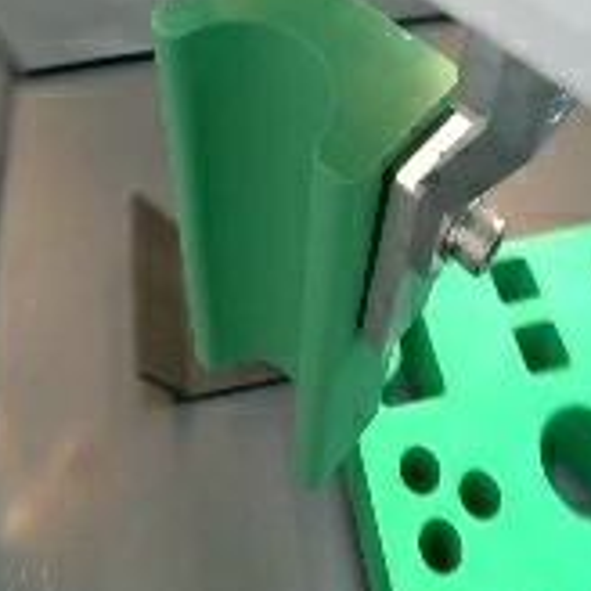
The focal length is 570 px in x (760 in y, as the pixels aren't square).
| the point at (138, 347) z distance from camera | 34.7 cm |
| the point at (214, 45) z distance from camera | 13.6 cm |
| the point at (73, 228) z distance from camera | 44.1 cm |
| the point at (127, 160) z distance from camera | 47.8 cm |
